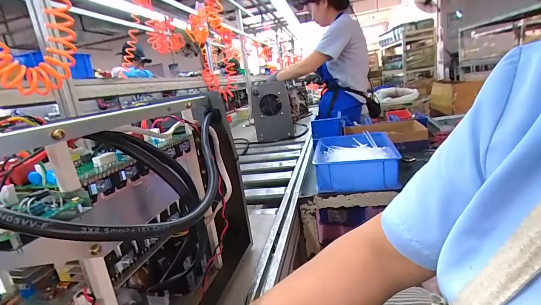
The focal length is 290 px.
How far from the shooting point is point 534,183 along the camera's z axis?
20.1cm

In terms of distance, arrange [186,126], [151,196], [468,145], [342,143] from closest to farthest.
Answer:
[468,145], [151,196], [186,126], [342,143]

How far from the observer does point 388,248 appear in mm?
311

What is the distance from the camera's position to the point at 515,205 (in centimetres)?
21.0

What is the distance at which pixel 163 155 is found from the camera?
34.4cm

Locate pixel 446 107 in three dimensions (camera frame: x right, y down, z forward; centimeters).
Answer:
(151.5, -38.9, 250.1)

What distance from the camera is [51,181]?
25.2cm

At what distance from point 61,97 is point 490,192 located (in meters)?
1.040

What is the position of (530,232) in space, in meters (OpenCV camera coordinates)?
(0.172, 0.053, 0.192)

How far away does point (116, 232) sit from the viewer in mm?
197

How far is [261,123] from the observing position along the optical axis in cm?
157.2

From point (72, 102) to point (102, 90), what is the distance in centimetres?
17.3

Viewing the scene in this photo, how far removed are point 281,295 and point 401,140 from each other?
0.826 metres

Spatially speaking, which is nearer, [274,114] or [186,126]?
[186,126]

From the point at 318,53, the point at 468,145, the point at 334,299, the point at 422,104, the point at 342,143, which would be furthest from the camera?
the point at 422,104

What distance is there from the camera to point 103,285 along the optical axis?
0.910 feet

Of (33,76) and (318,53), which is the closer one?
(33,76)

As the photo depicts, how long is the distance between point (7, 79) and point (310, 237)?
0.834 m

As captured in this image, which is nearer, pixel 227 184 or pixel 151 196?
pixel 151 196

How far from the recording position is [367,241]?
319mm

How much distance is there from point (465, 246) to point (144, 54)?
287.4 cm

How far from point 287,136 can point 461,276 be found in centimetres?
133.9

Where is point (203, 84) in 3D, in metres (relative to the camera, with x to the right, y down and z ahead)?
(-0.442, -0.450, 1.932)
